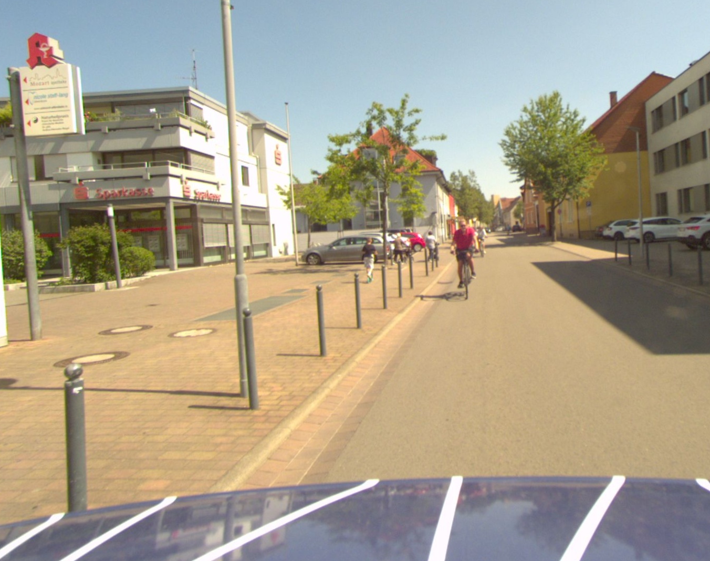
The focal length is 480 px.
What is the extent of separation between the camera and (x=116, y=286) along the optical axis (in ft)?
65.7

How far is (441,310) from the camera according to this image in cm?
1025

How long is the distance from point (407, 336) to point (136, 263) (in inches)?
666

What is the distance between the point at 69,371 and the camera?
7220 mm

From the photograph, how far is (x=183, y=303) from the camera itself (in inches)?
561

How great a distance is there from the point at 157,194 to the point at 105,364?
18.4 metres

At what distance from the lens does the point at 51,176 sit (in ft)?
90.8

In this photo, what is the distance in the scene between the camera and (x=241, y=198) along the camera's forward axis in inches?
1229

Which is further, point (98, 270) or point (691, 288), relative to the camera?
point (98, 270)

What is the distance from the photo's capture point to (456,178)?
49.4 m

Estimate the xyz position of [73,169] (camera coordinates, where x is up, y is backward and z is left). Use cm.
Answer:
(526, -2507, 1243)

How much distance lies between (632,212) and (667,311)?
32111mm

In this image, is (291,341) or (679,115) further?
(679,115)

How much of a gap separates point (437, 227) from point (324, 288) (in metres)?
29.9

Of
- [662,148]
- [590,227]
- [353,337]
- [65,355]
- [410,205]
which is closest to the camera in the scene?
[353,337]

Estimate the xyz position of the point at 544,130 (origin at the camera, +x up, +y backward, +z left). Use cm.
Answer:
(1138, -3345, -1456)

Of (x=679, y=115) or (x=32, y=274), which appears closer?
(x=32, y=274)

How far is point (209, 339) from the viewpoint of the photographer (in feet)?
29.0

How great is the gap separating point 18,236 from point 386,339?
589 centimetres

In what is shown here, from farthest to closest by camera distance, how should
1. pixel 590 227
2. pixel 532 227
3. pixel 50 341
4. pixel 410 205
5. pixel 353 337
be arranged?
pixel 532 227 → pixel 410 205 → pixel 590 227 → pixel 50 341 → pixel 353 337

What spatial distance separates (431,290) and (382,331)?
5788 millimetres

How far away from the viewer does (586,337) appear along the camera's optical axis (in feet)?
22.4

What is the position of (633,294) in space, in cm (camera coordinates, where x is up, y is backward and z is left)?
(-38, -1013, -655)
